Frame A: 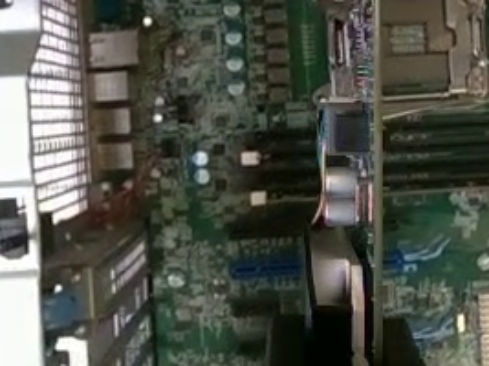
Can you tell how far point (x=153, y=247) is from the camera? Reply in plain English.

Maybe 39.1 centimeters.

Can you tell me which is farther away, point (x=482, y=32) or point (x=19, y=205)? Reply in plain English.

Probably point (x=482, y=32).

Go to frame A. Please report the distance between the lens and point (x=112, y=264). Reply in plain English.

Point (x=112, y=264) sits about 31.1 centimeters away.

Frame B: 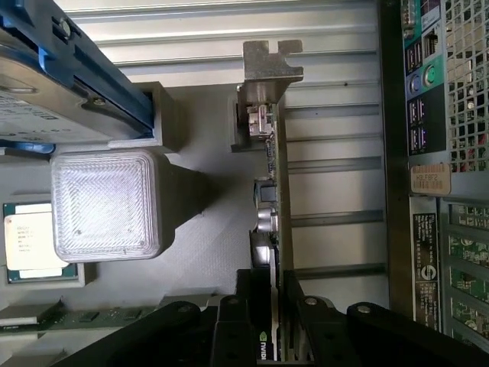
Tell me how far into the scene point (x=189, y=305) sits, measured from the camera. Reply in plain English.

The camera is 10.8 centimeters from point (x=189, y=305).

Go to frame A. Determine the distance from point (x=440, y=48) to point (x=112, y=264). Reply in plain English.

I get 19.7 centimeters.

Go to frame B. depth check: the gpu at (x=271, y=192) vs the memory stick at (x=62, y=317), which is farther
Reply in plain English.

The memory stick is the more distant one.

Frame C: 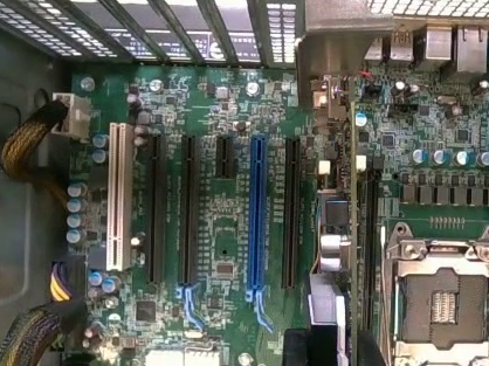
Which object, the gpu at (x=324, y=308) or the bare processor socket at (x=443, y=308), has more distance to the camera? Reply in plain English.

Probably the bare processor socket.

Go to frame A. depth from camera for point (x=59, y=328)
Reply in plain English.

Looks like 28.5 centimeters.

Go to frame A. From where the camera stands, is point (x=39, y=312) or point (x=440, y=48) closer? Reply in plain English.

Point (x=39, y=312), I think.

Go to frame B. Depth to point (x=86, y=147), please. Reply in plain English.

I'd say 21.1 centimeters.

